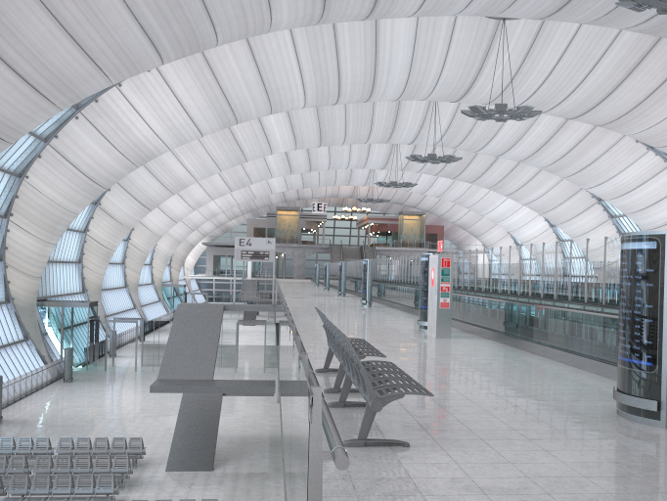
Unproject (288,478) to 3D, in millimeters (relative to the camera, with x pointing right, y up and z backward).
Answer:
(-256, -1290, -4921)

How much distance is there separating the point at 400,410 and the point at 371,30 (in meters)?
37.4

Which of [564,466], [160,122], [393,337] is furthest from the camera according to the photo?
[160,122]

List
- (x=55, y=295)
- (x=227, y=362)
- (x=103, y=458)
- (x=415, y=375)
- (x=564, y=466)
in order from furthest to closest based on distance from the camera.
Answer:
(x=55, y=295)
(x=227, y=362)
(x=103, y=458)
(x=415, y=375)
(x=564, y=466)

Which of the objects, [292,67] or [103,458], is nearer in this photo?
[103,458]

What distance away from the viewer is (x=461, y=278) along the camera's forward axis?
29196 millimetres

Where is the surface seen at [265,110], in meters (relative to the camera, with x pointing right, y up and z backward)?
(-3.83, 7.99, -50.13)

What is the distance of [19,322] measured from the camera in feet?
158

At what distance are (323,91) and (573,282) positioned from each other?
107 ft

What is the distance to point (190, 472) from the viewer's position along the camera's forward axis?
2722 cm

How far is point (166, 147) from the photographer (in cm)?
4984

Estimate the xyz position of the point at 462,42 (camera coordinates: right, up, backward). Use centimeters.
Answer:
(671, 1082, -4508)

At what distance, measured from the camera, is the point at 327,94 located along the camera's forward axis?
162 feet

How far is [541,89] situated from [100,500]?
35619 mm

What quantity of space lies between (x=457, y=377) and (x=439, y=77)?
38436 mm

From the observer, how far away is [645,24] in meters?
35.0

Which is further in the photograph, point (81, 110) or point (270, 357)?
point (270, 357)

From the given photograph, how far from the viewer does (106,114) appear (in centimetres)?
4468

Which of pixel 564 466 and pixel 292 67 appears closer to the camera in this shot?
pixel 564 466

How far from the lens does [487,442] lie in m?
7.18

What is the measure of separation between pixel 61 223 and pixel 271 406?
56.3 ft

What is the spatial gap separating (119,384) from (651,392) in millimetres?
42032

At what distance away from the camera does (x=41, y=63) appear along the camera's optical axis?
94.6 feet
